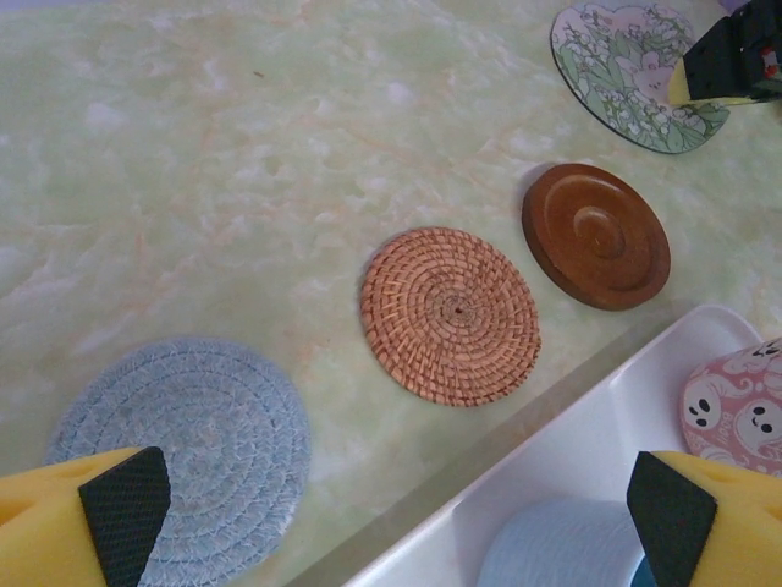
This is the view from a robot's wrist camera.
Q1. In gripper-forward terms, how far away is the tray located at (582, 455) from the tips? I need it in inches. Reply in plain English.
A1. The tray located at (582, 455) lies ahead of the gripper tips, along the gripper axis, by 4.6 in.

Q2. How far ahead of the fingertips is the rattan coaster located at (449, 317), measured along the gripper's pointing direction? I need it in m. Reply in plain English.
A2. The forward offset of the rattan coaster located at (449, 317) from the gripper's fingertips along the approach axis is 0.160 m.

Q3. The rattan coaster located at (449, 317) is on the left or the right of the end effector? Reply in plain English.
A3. To center on the rattan coaster located at (449, 317), the arm must translate right.

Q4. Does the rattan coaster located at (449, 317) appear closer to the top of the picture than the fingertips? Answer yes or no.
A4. Yes.

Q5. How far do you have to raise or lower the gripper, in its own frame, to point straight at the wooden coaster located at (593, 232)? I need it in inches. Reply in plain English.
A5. The up/down offset of the wooden coaster located at (593, 232) from the tool axis, in the gripper's frame, is 2.0 in down.

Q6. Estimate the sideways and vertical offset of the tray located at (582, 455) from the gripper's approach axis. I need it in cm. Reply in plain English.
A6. To center the tray located at (582, 455) on the tool axis, the gripper moves 10.0 cm to the right and 13.0 cm down.

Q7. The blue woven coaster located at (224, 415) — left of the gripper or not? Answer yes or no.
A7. Yes

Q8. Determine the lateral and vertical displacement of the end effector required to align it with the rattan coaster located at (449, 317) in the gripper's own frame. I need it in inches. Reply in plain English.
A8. In the gripper's own frame, pointing the fingers straight at the rattan coaster located at (449, 317) calls for a shift of 1.1 in to the right and 2.8 in down.

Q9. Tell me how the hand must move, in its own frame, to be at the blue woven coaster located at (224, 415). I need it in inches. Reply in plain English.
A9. Measured from the fingertips in the end effector's frame, the blue woven coaster located at (224, 415) lies 3.0 in to the left, 3.1 in down and 3.5 in forward.

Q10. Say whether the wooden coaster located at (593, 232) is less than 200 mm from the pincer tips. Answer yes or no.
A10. No

